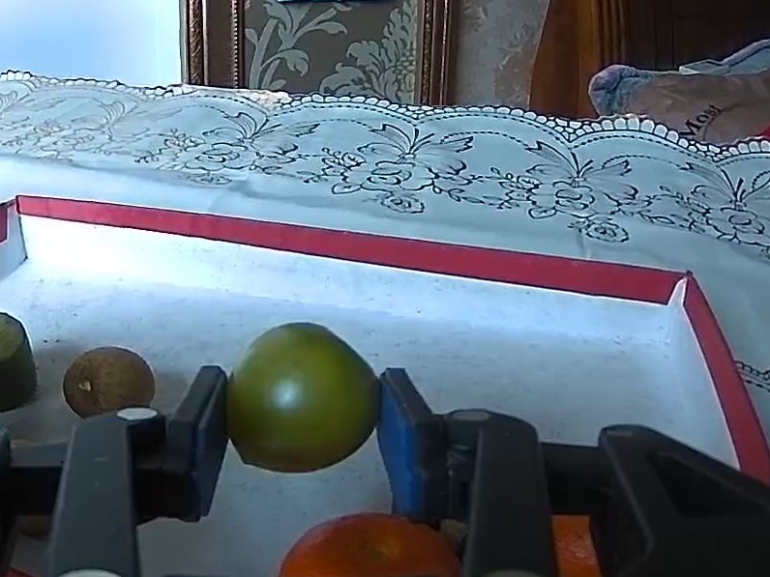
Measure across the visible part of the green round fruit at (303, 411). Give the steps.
Actual span ≈ 2.9 cm
Edge pixels: (303, 322), (303, 473)
Apparent span = 473 − 322 = 151 px
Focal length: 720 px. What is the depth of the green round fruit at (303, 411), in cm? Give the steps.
Depth = focal length × actual span / apparent span = 720 × 2.9 / 151 = 13.8 cm
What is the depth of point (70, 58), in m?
0.869
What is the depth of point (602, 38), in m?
1.070
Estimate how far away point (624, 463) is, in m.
0.076
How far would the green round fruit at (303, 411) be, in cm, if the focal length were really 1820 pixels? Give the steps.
Depth = focal length × actual span / apparent span = 1820 × 2.9 / 151 = 35.0 cm
